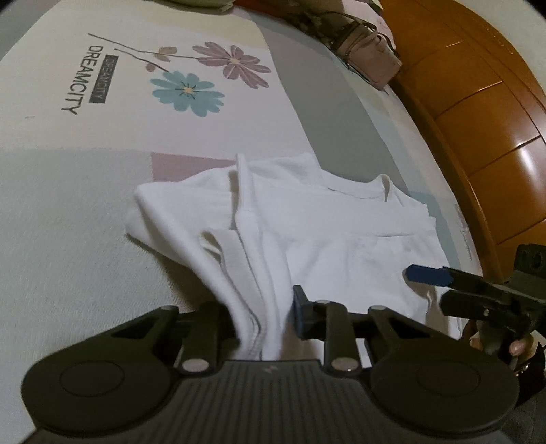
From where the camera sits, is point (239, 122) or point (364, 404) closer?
point (364, 404)

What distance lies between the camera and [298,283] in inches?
6.21

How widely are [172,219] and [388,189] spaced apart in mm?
291

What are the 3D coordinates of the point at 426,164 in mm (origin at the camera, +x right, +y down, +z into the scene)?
(443, -182, 597)

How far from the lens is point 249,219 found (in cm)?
14.1

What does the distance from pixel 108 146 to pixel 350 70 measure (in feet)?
2.122

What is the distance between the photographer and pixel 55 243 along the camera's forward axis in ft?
0.311

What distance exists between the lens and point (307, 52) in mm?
424

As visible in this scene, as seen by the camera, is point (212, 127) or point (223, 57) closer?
point (212, 127)

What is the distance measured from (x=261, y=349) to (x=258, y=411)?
7.1cm

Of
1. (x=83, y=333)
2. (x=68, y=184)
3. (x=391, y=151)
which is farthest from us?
(x=391, y=151)

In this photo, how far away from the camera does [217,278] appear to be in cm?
11.1

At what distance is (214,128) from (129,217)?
110mm

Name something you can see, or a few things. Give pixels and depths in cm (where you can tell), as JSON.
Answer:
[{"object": "wooden headboard", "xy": [478, 120]}, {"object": "flowered bed sheet", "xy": [68, 205], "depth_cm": 10.6}, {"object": "white T-shirt", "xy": [341, 239], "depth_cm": 20.0}, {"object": "pinkish bag", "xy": [369, 58], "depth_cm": 56.8}]

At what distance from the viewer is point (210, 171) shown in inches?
6.25

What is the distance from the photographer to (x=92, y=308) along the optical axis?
3.80 inches

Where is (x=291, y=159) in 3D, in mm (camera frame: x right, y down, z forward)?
(19, -60, 215)

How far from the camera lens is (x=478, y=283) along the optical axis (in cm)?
20.0
